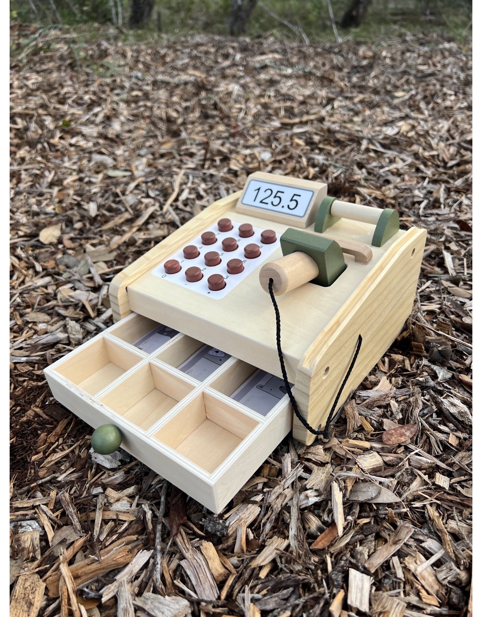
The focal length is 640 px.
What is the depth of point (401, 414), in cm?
50.1
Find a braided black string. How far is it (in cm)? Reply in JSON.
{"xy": [287, 383], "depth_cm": 42.9}
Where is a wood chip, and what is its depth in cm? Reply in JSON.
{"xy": [389, 547], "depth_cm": 41.1}
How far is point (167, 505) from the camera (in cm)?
43.7
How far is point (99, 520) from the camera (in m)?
0.433
